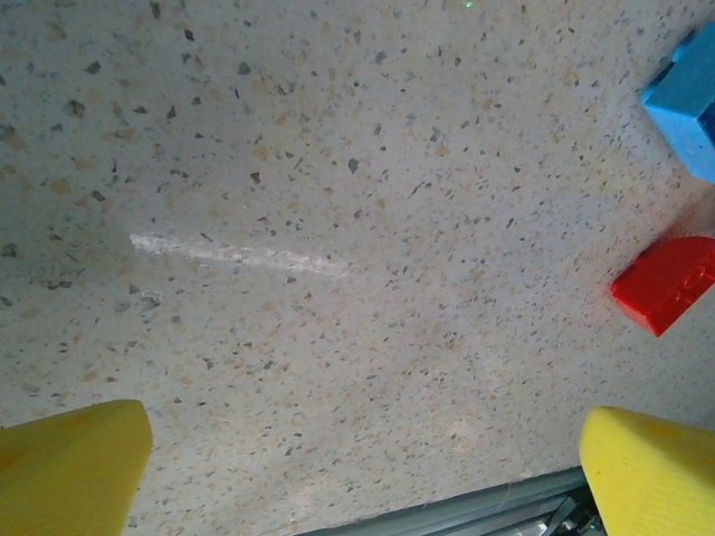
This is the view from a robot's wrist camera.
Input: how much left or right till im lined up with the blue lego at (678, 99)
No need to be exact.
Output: right by 11 cm
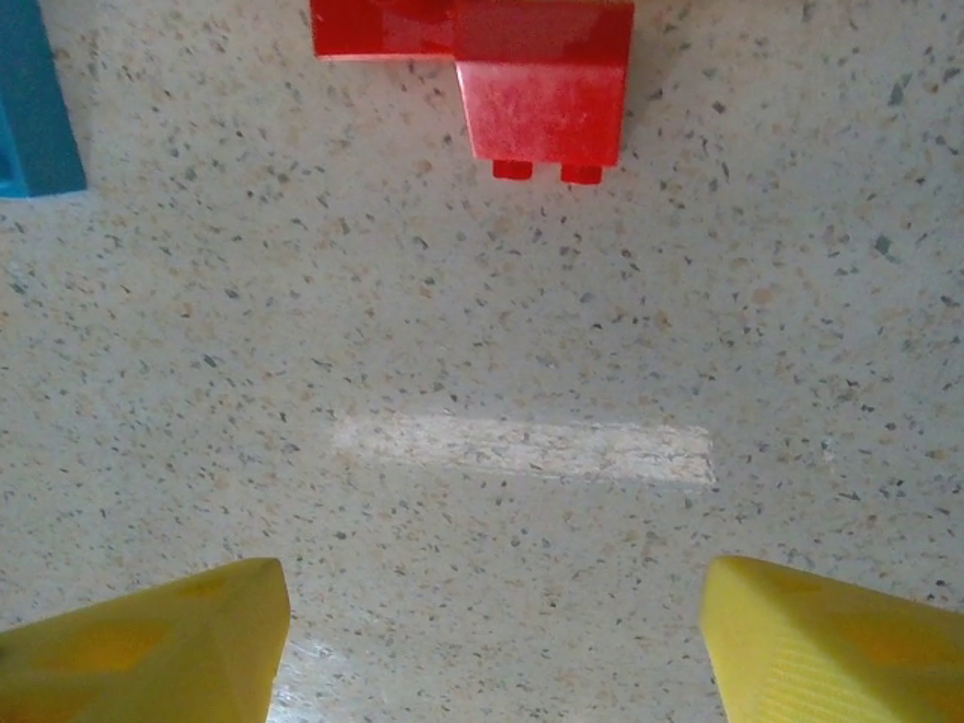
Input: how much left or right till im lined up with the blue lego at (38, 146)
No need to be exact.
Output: left by 12 cm
